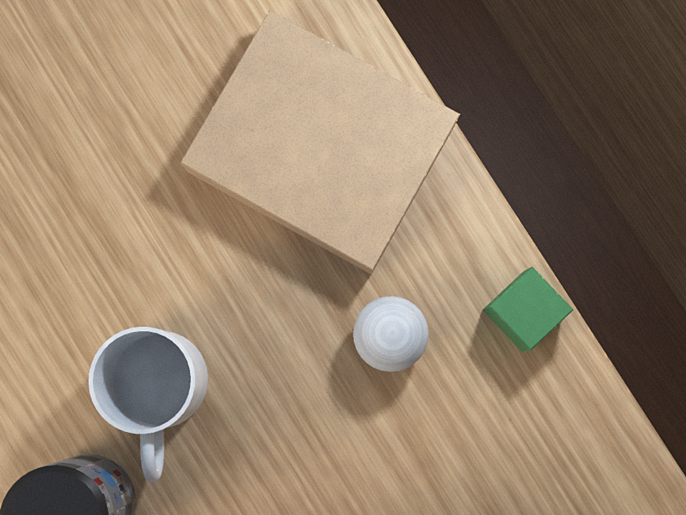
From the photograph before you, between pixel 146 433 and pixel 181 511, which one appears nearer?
pixel 146 433

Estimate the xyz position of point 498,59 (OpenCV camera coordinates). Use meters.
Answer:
(0.224, -0.285, 1.619)

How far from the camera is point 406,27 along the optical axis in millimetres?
1624

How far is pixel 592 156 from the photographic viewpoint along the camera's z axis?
1569 mm

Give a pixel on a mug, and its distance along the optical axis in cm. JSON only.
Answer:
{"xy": [148, 387], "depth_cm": 86.5}

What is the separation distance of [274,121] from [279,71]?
39 mm

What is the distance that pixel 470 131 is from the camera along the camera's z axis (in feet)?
5.277

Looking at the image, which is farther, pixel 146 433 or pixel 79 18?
pixel 79 18

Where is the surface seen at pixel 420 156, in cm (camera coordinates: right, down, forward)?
(5.9, -7.6, 84.8)

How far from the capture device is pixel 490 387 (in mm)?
870

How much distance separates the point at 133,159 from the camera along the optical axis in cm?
88.8

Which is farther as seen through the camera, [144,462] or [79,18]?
[79,18]

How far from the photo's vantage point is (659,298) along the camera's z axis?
1.585 meters

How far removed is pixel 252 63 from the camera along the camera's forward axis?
855mm

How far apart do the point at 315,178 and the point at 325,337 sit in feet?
0.411

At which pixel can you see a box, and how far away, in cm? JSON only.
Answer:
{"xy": [319, 141], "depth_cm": 84.9}

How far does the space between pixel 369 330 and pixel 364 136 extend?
147 mm

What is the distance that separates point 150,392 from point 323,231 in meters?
0.183

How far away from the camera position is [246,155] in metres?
0.848
